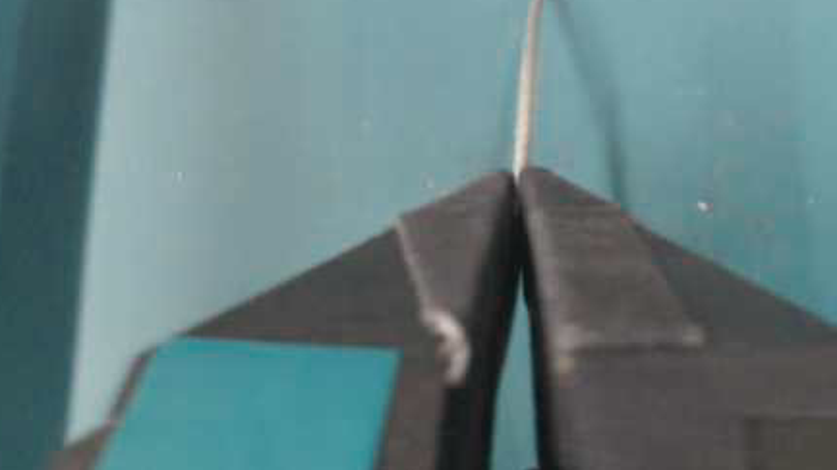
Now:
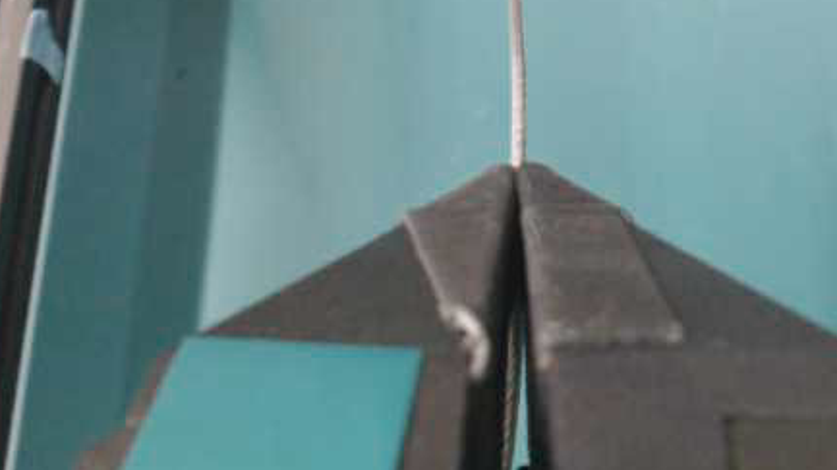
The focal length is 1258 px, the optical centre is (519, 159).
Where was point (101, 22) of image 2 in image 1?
out of view
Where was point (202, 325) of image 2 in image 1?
[98, 167]
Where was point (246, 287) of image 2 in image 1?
[155, 118]
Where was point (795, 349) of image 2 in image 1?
on the gripper
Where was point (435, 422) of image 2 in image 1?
on the gripper
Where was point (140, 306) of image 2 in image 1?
[18, 144]
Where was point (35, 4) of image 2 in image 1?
out of view
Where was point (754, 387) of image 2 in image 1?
on the gripper
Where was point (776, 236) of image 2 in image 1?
out of view
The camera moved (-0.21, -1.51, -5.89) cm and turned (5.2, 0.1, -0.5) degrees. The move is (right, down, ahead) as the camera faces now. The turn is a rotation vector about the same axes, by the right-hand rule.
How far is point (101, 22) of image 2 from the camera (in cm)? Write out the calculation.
Match in image 1: out of view, so can't triangulate
Estimated depth ≈ 27.8 cm
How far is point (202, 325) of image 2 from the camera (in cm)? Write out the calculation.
Match in image 1: (98, 167)
Lens distortion: small
Without the rotation = (98, 167) rotated by (-5.2, -0.1, 0.5) degrees = (93, 278)
Parallax in x = 93 - 202 = -109 px
Pixels from centre = 93 - 519 = -426 px
Depth = (focal length * move right - pixels from centre * move ahead) / parallax = (1258 * (-0.21) - (-426) * (-5.89)) / (-109) = (-264.18 - 2509.14) / (-109) = -2773.32 / (-109) = 25.4 cm
